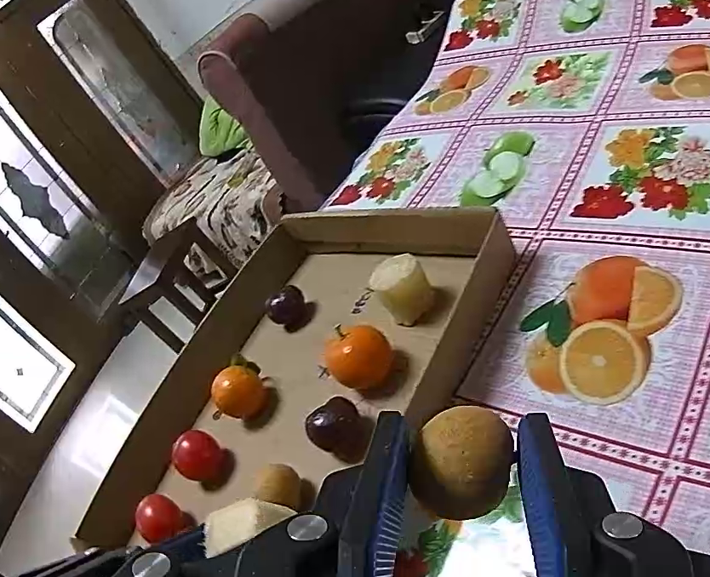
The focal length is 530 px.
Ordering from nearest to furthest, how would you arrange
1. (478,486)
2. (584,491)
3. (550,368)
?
(584,491) → (478,486) → (550,368)

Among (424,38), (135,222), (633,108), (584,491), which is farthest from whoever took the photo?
(135,222)

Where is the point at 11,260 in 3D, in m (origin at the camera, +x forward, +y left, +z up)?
(2.505, 1.972, 0.155)

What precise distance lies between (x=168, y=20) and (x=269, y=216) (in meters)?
2.09

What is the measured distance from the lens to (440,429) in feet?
0.39

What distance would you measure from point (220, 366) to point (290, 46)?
1.20 meters

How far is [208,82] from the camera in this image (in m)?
1.36

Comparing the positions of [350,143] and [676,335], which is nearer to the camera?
[676,335]

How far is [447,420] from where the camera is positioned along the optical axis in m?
0.12

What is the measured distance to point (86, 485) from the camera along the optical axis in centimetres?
215.8

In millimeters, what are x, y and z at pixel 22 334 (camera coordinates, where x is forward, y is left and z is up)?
(2582, 1947, -252)

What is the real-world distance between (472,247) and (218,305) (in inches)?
7.70

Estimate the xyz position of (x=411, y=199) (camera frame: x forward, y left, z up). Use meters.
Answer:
(0.414, -0.044, 0.071)

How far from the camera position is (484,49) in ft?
1.67

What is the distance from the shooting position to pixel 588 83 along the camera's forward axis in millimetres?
384

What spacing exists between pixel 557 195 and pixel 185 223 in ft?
5.86

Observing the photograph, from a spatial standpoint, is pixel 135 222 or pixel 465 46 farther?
pixel 135 222

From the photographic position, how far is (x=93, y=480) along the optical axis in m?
2.15

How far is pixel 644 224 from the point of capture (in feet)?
0.85

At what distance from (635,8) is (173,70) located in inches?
129.78

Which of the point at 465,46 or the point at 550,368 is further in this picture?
the point at 465,46

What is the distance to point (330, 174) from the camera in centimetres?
152.9

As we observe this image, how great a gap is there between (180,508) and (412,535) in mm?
157
